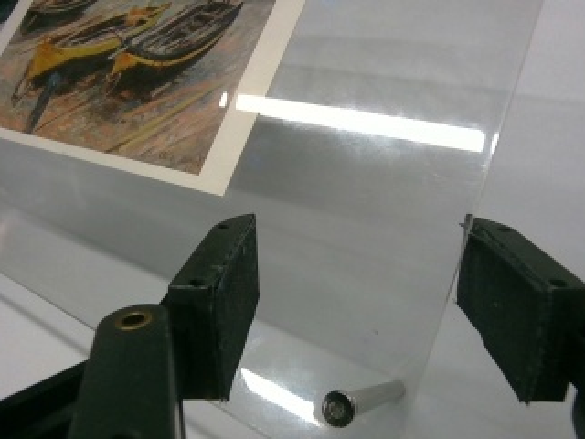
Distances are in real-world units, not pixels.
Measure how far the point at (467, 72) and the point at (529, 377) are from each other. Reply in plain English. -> A string stretched from the point at (467, 72) to the point at (529, 377) would measure 22.7cm.
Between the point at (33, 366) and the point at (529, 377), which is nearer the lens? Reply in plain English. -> The point at (529, 377) and the point at (33, 366) differ in depth, and the closer of them is the point at (529, 377).
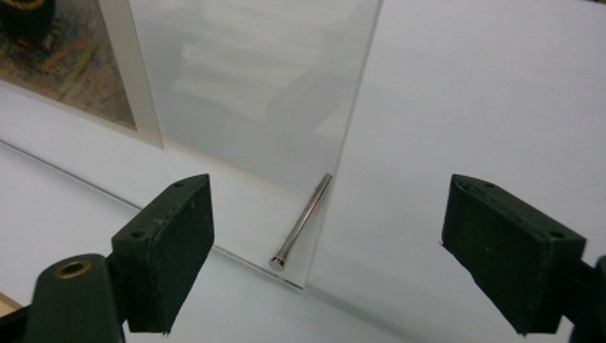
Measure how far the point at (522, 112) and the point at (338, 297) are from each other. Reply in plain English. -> A string stretched from the point at (522, 112) to the point at (338, 297) would measure 20.7cm.
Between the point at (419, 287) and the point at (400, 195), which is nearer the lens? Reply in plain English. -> The point at (400, 195) and the point at (419, 287) differ in depth, and the closer of them is the point at (419, 287).
